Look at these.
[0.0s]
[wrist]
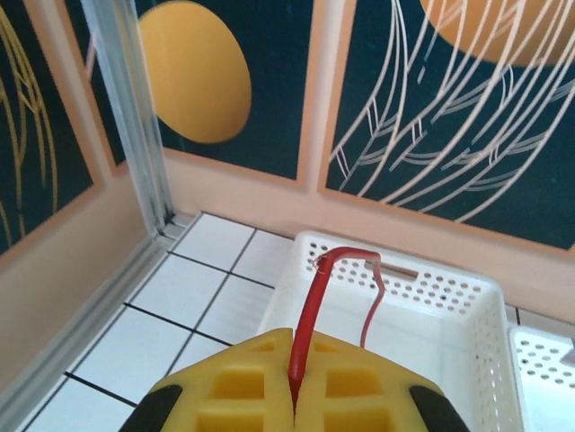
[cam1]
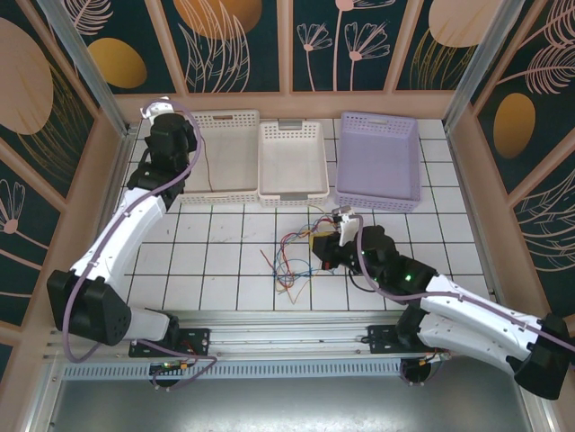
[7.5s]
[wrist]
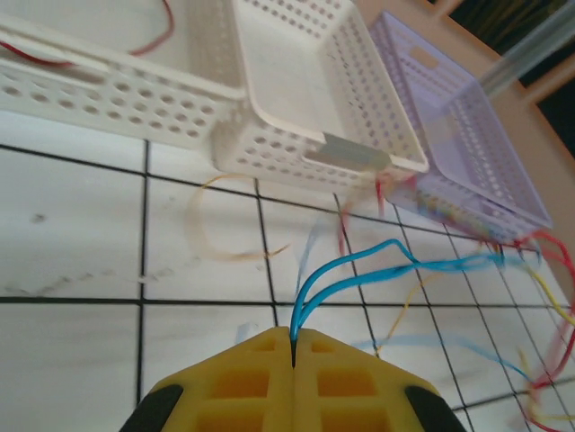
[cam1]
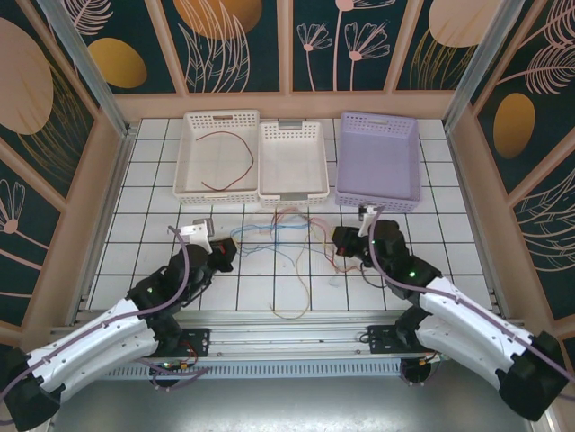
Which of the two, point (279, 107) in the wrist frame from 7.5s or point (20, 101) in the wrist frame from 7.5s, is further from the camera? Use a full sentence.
Of the two, point (279, 107) in the wrist frame from 7.5s and point (20, 101) in the wrist frame from 7.5s, the farther is point (279, 107) in the wrist frame from 7.5s.
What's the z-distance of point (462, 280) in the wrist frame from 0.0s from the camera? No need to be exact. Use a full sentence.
The depth of point (462, 280) in the wrist frame from 0.0s is 43 cm.
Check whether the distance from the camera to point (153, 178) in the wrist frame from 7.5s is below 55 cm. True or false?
true
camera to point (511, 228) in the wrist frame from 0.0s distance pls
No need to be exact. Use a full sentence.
The distance between the lens and point (511, 228) in the wrist frame from 0.0s is 43 cm.
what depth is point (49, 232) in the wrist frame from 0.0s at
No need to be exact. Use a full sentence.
From the lens, point (49, 232) in the wrist frame from 0.0s is about 42 cm away.
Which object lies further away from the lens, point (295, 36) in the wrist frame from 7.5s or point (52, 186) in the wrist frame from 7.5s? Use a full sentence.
Between point (295, 36) in the wrist frame from 7.5s and point (52, 186) in the wrist frame from 7.5s, the more distant from the lens is point (295, 36) in the wrist frame from 7.5s.
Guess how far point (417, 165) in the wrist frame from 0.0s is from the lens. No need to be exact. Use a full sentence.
The distance between the camera and point (417, 165) in the wrist frame from 0.0s comes out to 42 cm.
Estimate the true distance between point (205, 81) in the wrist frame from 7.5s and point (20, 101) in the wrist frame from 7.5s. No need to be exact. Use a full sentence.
Point (20, 101) in the wrist frame from 7.5s lies at a distance from point (205, 81) in the wrist frame from 7.5s of about 12 cm.
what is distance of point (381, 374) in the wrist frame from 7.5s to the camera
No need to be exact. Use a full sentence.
The picture puts point (381, 374) in the wrist frame from 7.5s at a depth of 7 cm.
